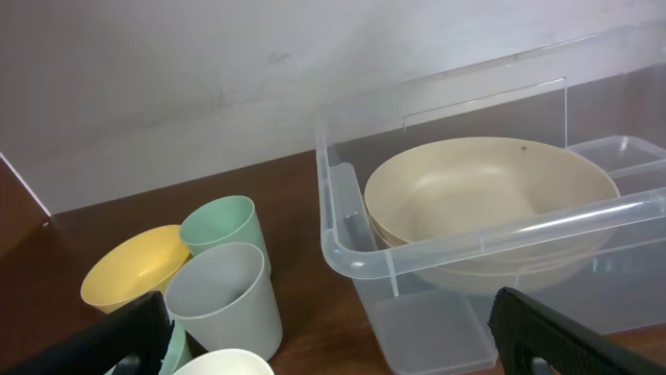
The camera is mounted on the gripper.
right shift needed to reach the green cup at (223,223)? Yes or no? no
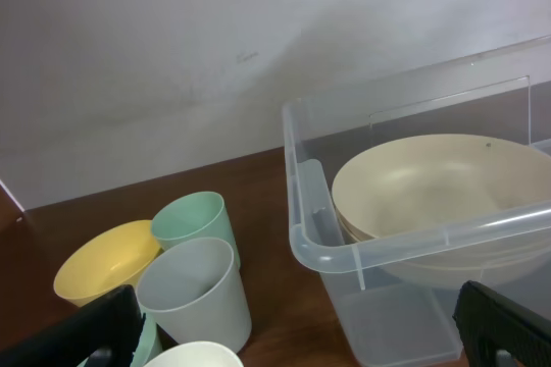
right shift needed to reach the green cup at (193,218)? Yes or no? no
